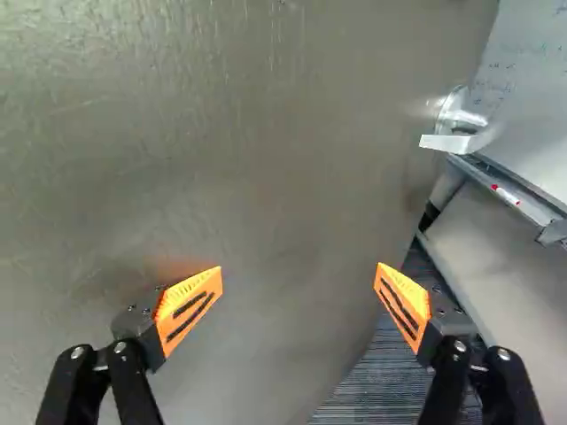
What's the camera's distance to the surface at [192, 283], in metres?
0.147m
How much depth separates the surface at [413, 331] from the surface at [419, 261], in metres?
1.199m
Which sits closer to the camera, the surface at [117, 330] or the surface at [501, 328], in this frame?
the surface at [117, 330]
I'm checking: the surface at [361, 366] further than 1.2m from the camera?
nope
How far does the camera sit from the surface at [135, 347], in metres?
0.101m
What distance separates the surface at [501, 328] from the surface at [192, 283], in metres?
1.298m
